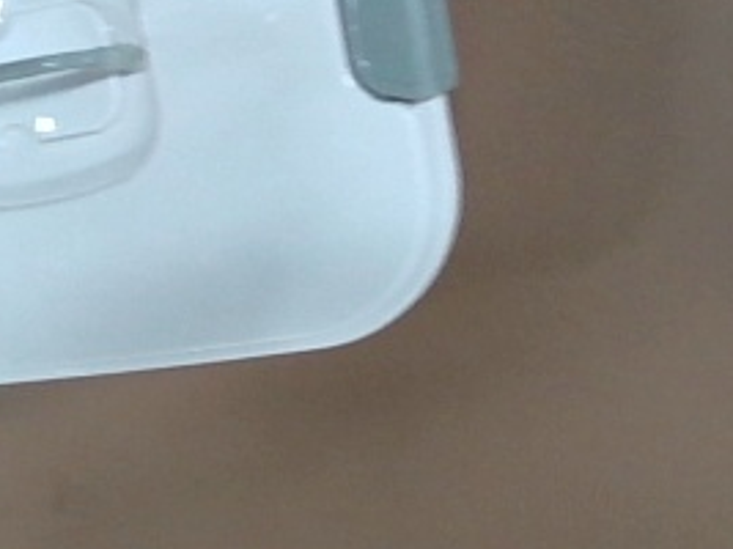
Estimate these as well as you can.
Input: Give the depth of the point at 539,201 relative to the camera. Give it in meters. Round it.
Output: 0.52 meters
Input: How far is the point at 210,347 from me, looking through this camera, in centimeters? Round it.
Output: 41 centimeters
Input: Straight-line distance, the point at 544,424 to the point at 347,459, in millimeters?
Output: 107 millimeters
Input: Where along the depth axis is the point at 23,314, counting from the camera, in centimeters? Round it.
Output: 43 centimeters
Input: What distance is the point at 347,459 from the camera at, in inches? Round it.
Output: 23 inches
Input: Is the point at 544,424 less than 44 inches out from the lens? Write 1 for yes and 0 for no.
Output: 1
